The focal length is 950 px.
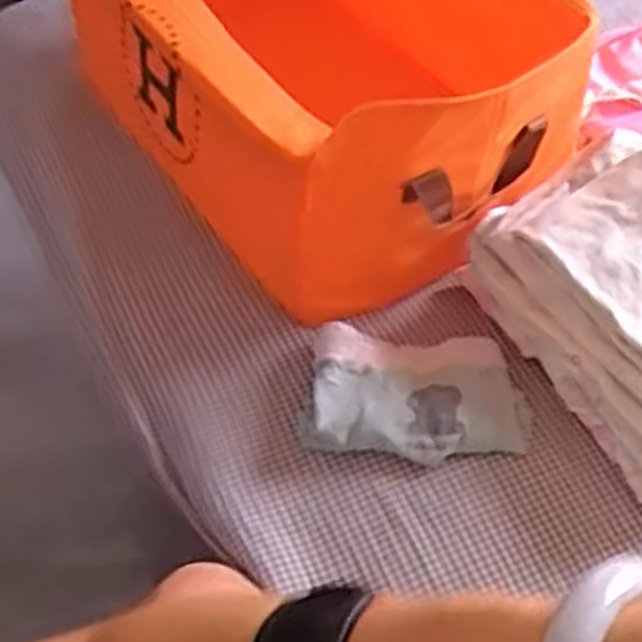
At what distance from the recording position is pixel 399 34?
3.007 ft

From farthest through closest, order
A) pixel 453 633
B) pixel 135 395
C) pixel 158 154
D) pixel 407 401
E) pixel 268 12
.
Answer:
pixel 268 12 > pixel 158 154 > pixel 135 395 > pixel 407 401 > pixel 453 633

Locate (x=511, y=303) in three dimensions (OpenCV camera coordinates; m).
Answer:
(0.139, -0.013, 0.679)

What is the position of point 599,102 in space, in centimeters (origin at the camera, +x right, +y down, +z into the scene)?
(25.1, -19.7, 82.0)

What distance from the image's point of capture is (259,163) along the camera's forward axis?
660mm

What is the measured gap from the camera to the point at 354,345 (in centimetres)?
67.5

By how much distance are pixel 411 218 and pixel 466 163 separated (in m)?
0.054

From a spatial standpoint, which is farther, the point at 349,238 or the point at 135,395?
the point at 135,395

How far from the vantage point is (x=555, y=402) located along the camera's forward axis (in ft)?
2.218

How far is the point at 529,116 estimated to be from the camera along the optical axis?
0.644 meters

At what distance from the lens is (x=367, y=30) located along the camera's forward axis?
93.4 cm

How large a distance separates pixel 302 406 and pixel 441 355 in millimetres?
103

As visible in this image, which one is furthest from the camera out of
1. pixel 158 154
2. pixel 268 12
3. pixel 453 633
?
pixel 268 12

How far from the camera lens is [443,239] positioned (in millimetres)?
680

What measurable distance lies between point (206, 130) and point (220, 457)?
24.0 centimetres

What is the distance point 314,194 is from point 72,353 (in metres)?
0.631

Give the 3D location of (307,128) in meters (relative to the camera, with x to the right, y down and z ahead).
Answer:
(-0.009, -0.134, 0.661)

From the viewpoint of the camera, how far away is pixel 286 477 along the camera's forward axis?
64.3 centimetres

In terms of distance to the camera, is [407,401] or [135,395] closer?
[407,401]

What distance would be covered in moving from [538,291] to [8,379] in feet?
2.508

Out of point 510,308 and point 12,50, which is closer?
point 510,308

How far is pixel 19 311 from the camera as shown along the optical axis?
4.056 ft

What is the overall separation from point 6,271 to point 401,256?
748 mm
